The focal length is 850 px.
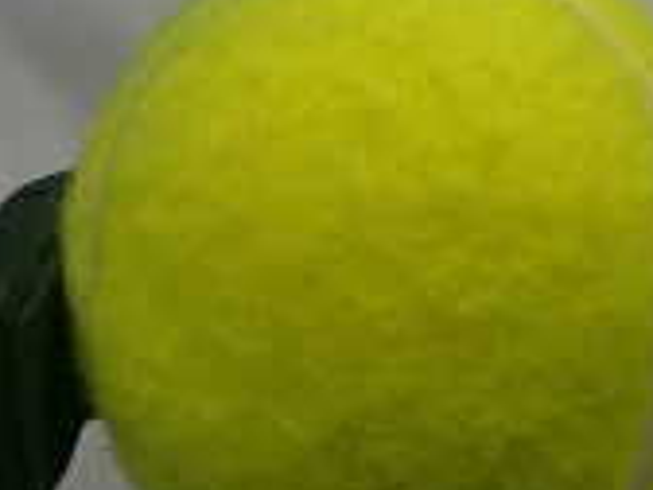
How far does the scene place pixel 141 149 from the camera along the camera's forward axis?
5.5 cm

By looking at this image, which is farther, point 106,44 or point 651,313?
point 106,44

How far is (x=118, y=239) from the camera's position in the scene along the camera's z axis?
0.180 ft

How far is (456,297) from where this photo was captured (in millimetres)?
49

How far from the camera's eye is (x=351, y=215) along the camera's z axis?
0.049 meters

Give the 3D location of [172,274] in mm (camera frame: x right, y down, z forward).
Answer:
(-9, 2, 52)

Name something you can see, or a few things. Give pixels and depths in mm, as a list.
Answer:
- ball [421,262]: 49 mm

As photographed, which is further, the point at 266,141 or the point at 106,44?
the point at 106,44

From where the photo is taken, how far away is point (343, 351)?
0.050 metres

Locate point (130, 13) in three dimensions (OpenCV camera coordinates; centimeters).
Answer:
(-5.2, -6.2, 22.2)

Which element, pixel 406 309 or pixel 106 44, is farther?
pixel 106 44

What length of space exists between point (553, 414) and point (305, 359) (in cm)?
1.5

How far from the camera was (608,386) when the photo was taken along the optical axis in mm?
52

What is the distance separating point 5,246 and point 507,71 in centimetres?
4.9

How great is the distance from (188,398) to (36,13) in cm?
19.5

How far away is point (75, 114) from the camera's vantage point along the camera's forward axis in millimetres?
195

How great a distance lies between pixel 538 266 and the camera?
49 millimetres
